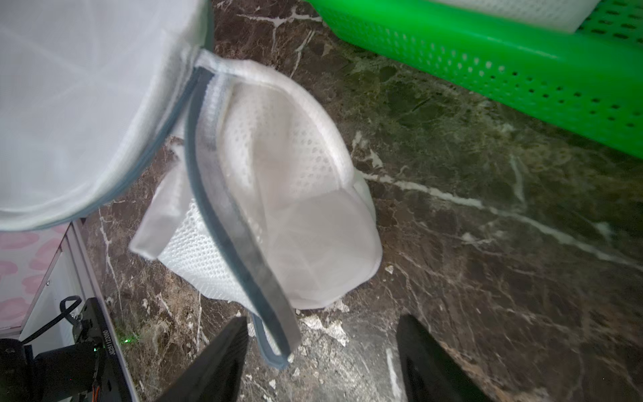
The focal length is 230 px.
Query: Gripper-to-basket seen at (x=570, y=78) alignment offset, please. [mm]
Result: I'd say 96 mm to the right and 89 mm up.
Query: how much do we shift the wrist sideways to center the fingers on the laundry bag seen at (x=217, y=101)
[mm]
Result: Approximately 41 mm to the left.
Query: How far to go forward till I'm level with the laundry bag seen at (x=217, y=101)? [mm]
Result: Approximately 34 mm.
